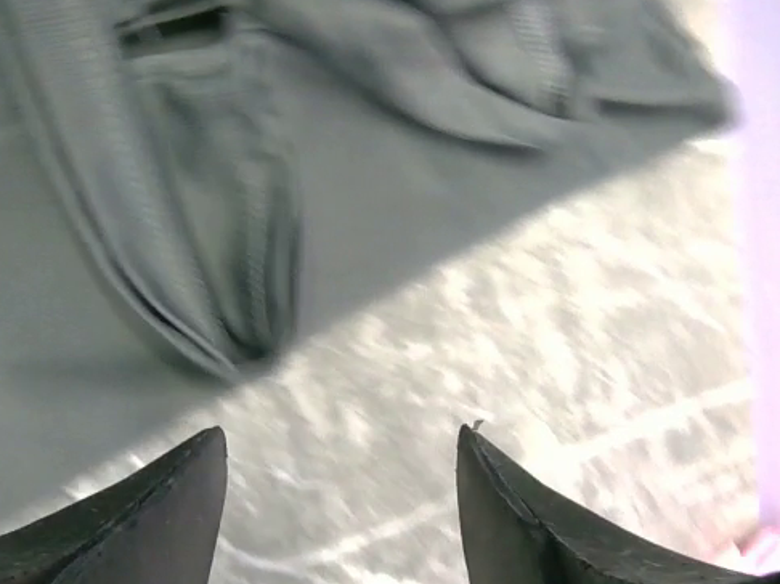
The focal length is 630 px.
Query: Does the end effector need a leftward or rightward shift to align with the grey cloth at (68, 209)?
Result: With the gripper as reference, the grey cloth at (68, 209) sits to the left.
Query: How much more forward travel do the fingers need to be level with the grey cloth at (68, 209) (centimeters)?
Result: Along the tool axis, the grey cloth at (68, 209) sits beyond the tool tip by 7.5 centimeters.
